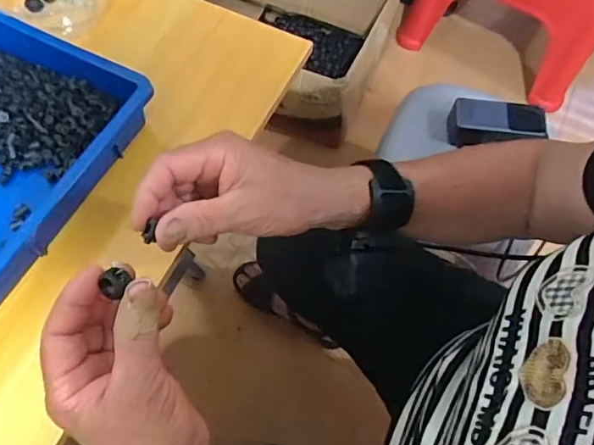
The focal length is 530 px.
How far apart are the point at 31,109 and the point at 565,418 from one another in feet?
1.690

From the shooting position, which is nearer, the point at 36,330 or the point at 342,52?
the point at 36,330

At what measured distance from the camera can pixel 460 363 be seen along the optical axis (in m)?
0.366

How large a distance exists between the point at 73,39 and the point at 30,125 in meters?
0.150

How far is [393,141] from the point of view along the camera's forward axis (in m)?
0.807

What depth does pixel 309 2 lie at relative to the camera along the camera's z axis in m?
1.207

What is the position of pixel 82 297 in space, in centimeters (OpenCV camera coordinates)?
(-11.8, 4.1, 29.2)

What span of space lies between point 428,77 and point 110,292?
1.107 metres

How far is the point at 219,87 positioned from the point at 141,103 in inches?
7.30

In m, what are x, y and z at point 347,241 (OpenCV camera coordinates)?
(0.037, 0.014, 0.384)

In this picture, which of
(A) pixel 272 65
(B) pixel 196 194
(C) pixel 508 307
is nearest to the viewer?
(C) pixel 508 307

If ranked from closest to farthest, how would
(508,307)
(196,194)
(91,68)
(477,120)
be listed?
(508,307) < (196,194) < (91,68) < (477,120)

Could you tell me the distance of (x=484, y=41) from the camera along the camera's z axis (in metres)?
1.319

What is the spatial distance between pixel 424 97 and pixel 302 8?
1.772ft

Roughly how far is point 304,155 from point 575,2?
24.03 inches

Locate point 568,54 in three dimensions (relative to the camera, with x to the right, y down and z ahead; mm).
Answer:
(575, -356, 1124)

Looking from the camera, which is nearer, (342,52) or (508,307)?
(508,307)

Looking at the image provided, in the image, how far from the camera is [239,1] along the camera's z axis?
127.9 centimetres

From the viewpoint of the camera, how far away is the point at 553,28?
3.515ft

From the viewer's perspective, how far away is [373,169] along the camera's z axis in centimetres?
37.4

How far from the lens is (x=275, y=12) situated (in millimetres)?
1270

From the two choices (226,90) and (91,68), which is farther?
(226,90)

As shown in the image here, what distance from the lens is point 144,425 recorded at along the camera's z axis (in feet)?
0.905
